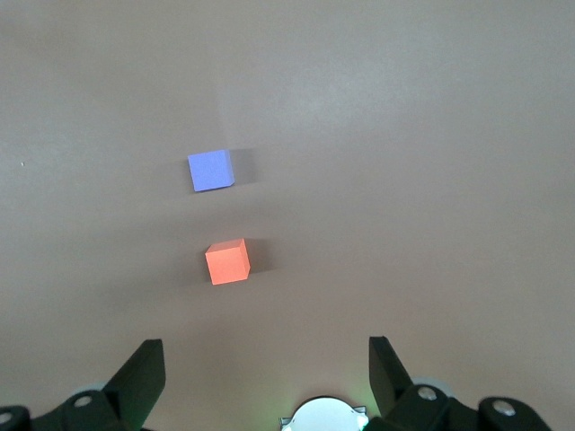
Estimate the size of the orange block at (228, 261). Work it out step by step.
Real size ~ 7.0 cm
Endpoints: (208, 266), (248, 258)
Size in pixels = sqrt((248 - 208)**2 + (266 - 258)**2) = 41 px
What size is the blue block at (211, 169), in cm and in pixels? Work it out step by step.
Real size ~ 6.7 cm
Endpoints: (191, 173), (231, 167)
Size in pixels = sqrt((231 - 191)**2 + (173 - 167)**2) = 40 px
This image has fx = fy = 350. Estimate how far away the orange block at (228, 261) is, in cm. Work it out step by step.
Distance = focal length * real size / size in pixels = 350 * 7.0 / 41 = 59.8 cm
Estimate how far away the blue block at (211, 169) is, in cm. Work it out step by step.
Distance = focal length * real size / size in pixels = 350 * 6.7 / 40 = 58.6 cm
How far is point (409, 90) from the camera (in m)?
0.603
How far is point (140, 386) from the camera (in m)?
0.125
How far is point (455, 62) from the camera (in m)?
0.594
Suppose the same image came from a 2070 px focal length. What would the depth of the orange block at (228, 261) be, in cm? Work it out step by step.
Distance = focal length * real size / size in pixels = 2070 * 7.0 / 41 = 353.4 cm
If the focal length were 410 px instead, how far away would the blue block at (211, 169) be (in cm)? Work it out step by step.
Distance = focal length * real size / size in pixels = 410 * 6.7 / 40 = 68.7 cm
